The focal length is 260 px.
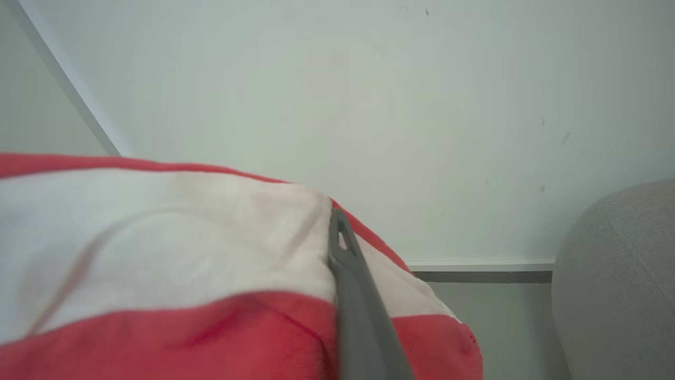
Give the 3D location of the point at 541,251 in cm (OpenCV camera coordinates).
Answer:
(41.2, 8.3, 50.8)

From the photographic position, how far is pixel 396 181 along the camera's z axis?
54.1 cm

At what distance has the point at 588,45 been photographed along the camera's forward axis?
32.3 cm

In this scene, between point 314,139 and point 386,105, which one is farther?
point 314,139

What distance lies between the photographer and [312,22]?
432 mm

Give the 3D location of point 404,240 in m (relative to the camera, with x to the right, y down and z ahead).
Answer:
(0.161, 0.072, 0.619)

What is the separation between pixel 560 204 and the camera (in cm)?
44.7

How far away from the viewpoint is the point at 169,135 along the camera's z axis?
716mm

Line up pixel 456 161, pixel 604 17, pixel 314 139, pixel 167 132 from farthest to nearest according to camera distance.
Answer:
pixel 167 132, pixel 314 139, pixel 456 161, pixel 604 17

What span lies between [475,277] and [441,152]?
318 millimetres

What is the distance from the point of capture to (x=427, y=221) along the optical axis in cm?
56.8

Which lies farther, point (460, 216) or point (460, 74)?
point (460, 216)

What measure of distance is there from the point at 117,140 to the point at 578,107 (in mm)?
1163

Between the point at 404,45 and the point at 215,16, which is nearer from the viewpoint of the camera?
the point at 404,45

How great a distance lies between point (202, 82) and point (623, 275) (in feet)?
2.561

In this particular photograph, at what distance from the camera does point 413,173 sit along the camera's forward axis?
1.698 ft

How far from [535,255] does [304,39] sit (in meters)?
0.615

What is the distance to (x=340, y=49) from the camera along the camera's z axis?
441 mm

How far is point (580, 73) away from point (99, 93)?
1117 mm

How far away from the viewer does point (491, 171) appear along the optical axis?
1.508ft

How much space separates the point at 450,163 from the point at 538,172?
143 millimetres

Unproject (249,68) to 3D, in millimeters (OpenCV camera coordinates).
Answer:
(-182, -290, 522)

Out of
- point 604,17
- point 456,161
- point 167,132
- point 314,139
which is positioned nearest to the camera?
point 604,17
